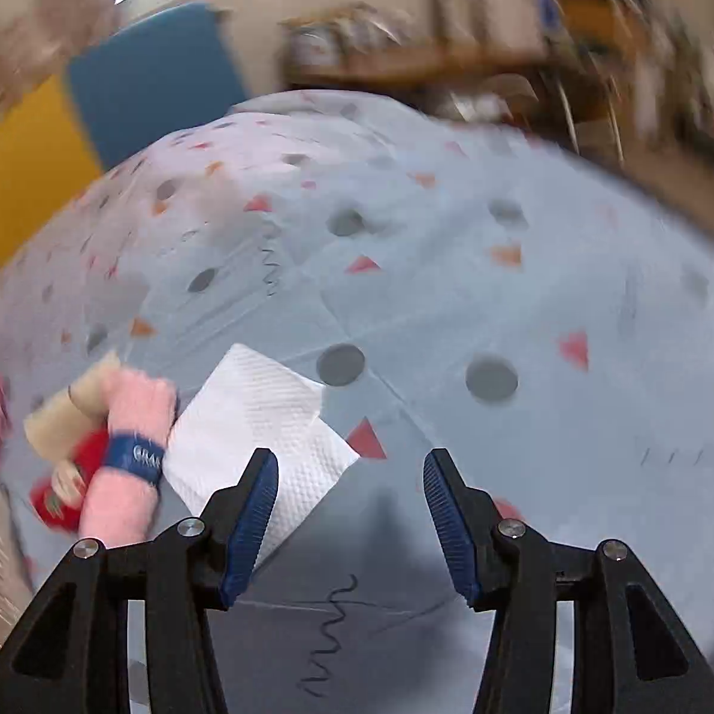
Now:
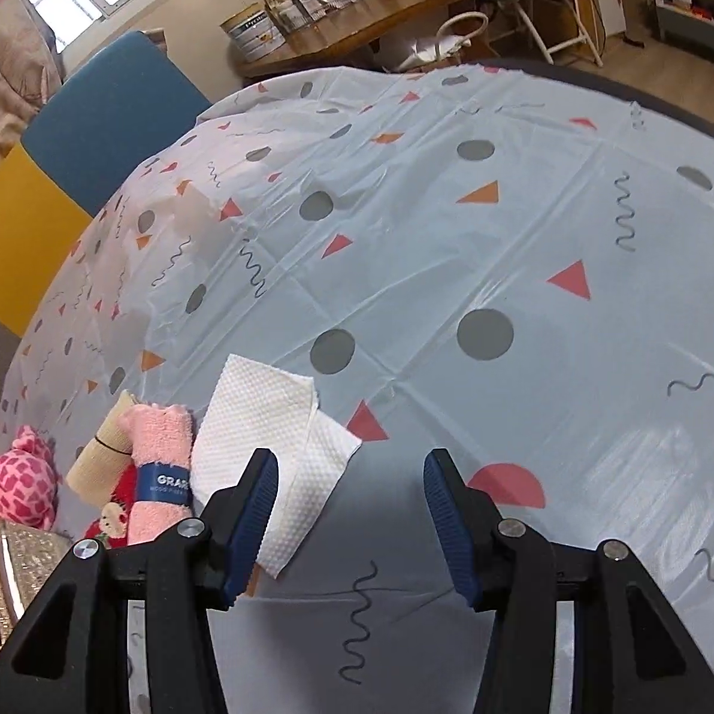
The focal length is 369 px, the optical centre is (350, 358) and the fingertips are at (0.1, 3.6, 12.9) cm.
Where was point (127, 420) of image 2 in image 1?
[109, 384]
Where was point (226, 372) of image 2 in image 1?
[227, 359]
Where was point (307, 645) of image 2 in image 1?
[269, 651]
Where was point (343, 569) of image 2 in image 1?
[321, 579]
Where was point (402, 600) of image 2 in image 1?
[378, 616]
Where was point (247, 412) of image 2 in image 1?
[243, 404]
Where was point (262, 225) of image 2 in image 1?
[287, 227]
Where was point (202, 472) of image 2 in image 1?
[181, 454]
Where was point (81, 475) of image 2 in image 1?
[43, 428]
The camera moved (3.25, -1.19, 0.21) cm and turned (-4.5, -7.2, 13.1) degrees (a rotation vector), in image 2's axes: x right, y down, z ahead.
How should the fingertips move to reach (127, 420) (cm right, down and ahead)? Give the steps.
Same point in image 1: (109, 384)
Lens distortion: significant, but it mostly cancels in the depth
With the camera's turn undone = (109, 384) rotated by (4.5, 7.2, -13.1) degrees = (179, 399)
Disparity in x = 179 - 127 = 52 px
Pixels from centre = 179 - 350 = -171 px
Depth = (focal length * move right - pixels from centre * move ahead) / disparity = (369 * 3.25 - (-171) * 0.21) / 52 = (1199.25 - (-35.91)) / 52 = 1235.16 / 52 = 23.8 cm
Right of the camera ~ -16.7 cm
Down from the camera ~ 4.7 cm
Offset = (right, down, depth) - fingertips = (-16.7, 4.7, 23.8) - (0.1, 3.6, 12.9) = (-16.8, 1.1, 10.9) cm
Between the fingers? no
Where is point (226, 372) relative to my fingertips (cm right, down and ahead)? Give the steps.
Same point in image 1: (227, 359)
Lens distortion: small
With the camera's turn undone = (227, 359) rotated by (4.5, 7.2, -13.1) degrees = (276, 352)
Disparity in x = 276 - 226 = 50 px
Pixels from centre = 276 - 350 = -74 px
Depth = (focal length * move right - pixels from centre * move ahead) / disparity = (369 * 3.25 - (-74) * 0.21) / 50 = (1199.25 - (-15.54)) / 50 = 1214.79 / 50 = 24.3 cm
Right of the camera ~ -8.6 cm
Down from the camera ~ 0.9 cm
Offset = (right, down, depth) - fingertips = (-8.6, 0.9, 24.3) - (0.1, 3.6, 12.9) = (-8.7, -2.7, 11.4) cm
Between the fingers? no
